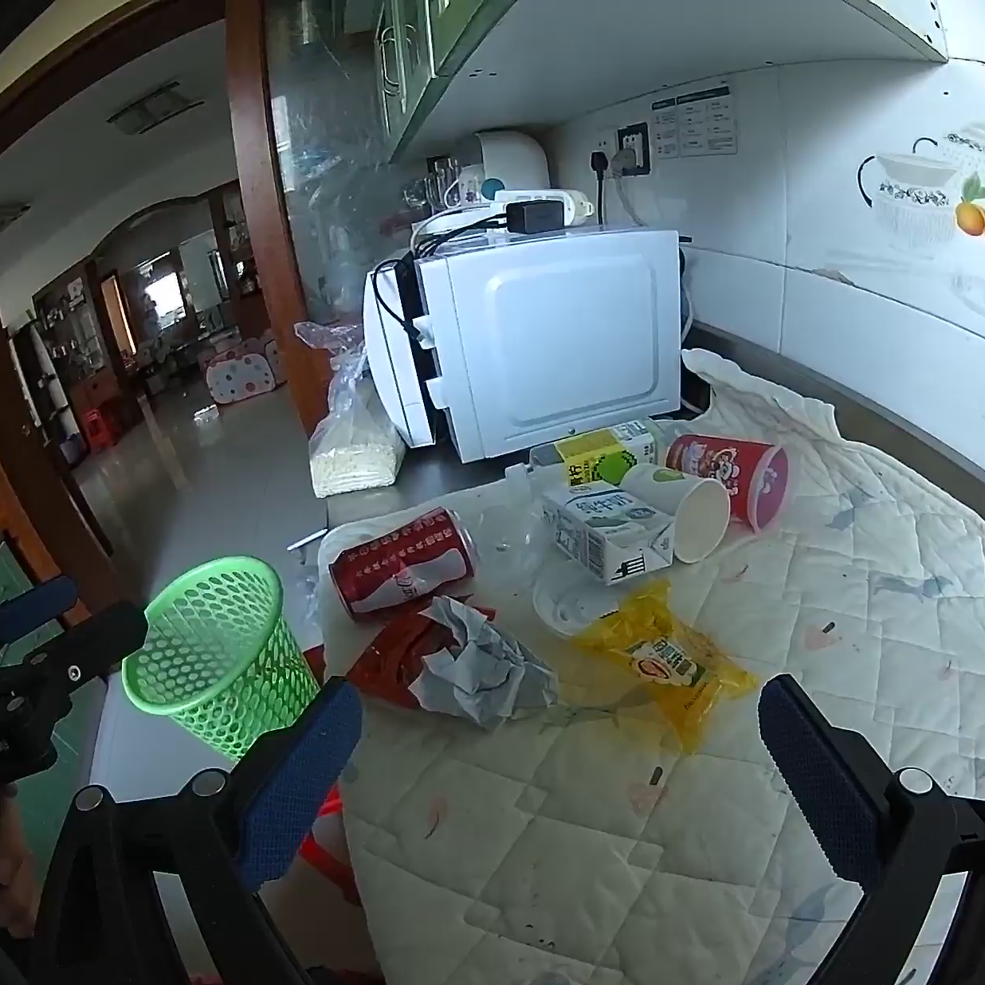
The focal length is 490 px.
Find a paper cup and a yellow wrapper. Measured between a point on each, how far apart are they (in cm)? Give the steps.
Paper cup: pixel (696, 501), depth: about 37.9 cm
Yellow wrapper: pixel (687, 674), depth: about 25.9 cm
Offset in the image plane: about 11.3 cm
Depth offset = 37.9 - 25.9 = 12.0 cm
Straight-line distance = sqrt(offset in the image plane^2 + depth offset^2) = sqrt(11.3^2 + 12.0^2) = 16.5 cm
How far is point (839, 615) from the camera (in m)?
0.342
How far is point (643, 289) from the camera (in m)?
0.497
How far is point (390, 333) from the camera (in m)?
0.513
